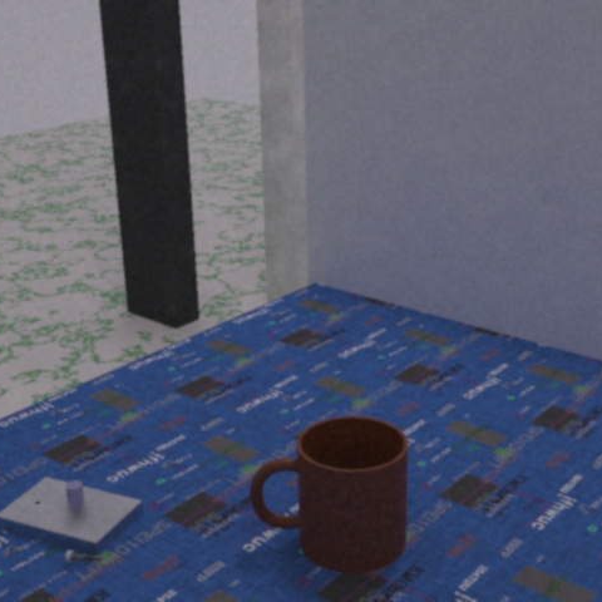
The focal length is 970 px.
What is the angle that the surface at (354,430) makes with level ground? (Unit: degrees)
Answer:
90°
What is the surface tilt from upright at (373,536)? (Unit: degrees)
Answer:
0°
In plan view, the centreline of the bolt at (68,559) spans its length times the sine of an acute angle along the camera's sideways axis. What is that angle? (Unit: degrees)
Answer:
83°
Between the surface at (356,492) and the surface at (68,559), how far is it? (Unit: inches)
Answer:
8.9 in
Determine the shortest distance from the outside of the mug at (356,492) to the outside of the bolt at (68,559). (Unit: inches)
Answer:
4.6 in
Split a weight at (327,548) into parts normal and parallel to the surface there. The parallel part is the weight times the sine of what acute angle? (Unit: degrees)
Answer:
90°
